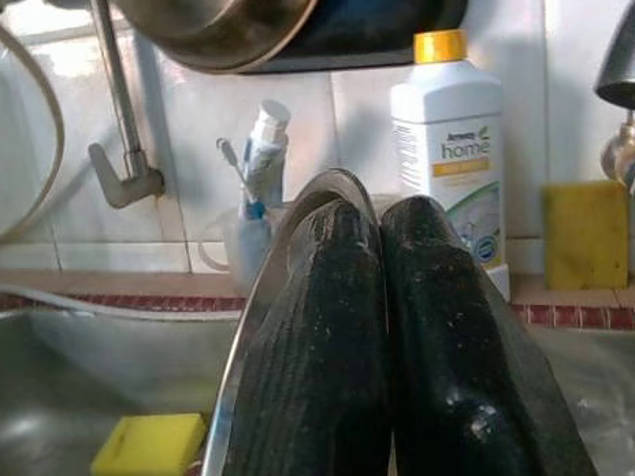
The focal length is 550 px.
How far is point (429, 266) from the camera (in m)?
0.070
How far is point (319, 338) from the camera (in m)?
0.061
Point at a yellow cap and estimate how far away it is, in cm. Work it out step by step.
Location: (433, 45)
Edge pixels: (415, 48), (465, 44)
Size in the image = √((465 - 415)² + (48 - 44)²) = 50 px
Actual size ≈ 3.7 cm
Distance from the camera = focal length × actual size / size in the image = 550 × 3.7 / 50 = 40.7 cm
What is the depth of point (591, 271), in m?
0.456
